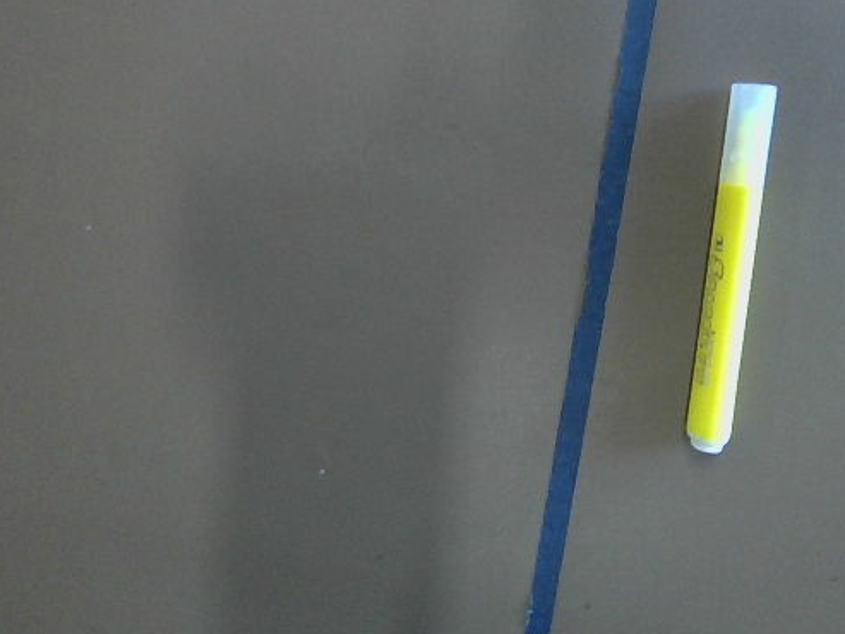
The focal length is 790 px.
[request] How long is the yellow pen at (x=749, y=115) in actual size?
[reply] 132 millimetres
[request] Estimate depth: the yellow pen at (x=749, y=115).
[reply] 277 millimetres
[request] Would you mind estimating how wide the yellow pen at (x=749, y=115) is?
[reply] 16 millimetres
